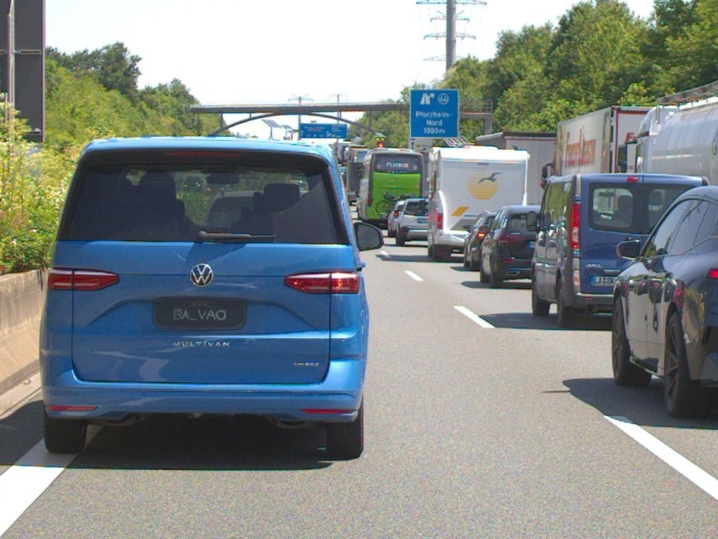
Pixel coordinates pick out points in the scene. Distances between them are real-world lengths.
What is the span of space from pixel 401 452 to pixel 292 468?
116cm

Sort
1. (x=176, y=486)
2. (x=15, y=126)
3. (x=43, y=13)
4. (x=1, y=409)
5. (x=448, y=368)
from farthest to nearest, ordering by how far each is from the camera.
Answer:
(x=43, y=13), (x=15, y=126), (x=448, y=368), (x=1, y=409), (x=176, y=486)

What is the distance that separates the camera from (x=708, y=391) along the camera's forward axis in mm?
16523

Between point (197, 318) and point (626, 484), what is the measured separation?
99.9 inches

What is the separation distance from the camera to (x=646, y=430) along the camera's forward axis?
52.5 feet

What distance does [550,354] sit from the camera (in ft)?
78.8

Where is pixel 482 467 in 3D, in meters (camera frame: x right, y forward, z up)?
(0.71, 13.58, -1.13)

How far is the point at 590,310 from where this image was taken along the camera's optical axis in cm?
2912

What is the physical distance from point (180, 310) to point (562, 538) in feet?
10.3

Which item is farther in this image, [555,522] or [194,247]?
[194,247]

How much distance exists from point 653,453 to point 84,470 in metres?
3.58

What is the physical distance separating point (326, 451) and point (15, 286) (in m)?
7.37

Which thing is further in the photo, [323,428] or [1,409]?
[1,409]

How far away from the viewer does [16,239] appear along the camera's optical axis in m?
21.1

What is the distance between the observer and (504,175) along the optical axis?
61.1 metres

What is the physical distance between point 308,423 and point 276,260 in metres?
0.91

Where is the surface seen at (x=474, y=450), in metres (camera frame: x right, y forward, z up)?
(0.71, 14.53, -1.10)

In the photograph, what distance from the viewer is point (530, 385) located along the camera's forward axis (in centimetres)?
1979

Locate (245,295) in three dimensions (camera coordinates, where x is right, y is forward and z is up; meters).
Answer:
(-0.63, 13.04, -0.14)

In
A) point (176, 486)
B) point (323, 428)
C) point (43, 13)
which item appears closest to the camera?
point (176, 486)

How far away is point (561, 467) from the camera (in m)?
13.6

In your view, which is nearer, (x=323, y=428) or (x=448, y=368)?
(x=323, y=428)

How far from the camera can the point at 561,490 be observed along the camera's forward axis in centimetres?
1274
